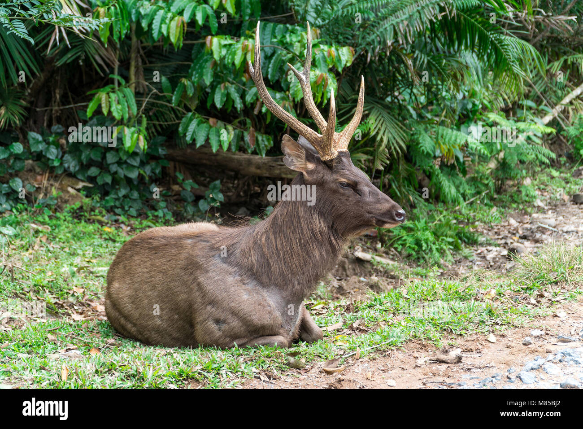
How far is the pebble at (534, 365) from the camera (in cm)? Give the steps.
Opposite edges: (522, 368), (545, 361)
Real span: about 15.5 cm
Span in pixels = sqrt((545 - 522)^2 + (368 - 361)^2) = 24 px
Focal length: about 570 px
Distance from the camera = focal length * real span / span in pixels = 570 * 15.5 / 24 = 368.1 cm
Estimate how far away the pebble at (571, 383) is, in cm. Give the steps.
Opposite edges: (559, 384), (581, 384)
Real span: about 12.8 cm
Span in pixels = 581 - 559 = 22 px
Distance from the camera = focal length * real span / span in pixels = 570 * 12.8 / 22 = 331.6 cm
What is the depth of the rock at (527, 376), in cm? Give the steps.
Opposite edges: (517, 376), (535, 377)
Real span: about 11.3 cm
Span in pixels = sqrt((535 - 517)^2 + (377 - 376)^2) = 18 px
Distance from the camera = focal length * real span / span in pixels = 570 * 11.3 / 18 = 357.8 cm
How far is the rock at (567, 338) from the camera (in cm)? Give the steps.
Opposite edges: (557, 337), (576, 340)
Real span: about 14.3 cm
Span in pixels = sqrt((576 - 557)^2 + (340 - 337)^2) = 19 px
Distance from the camera = focal length * real span / span in pixels = 570 * 14.3 / 19 = 429.0 cm
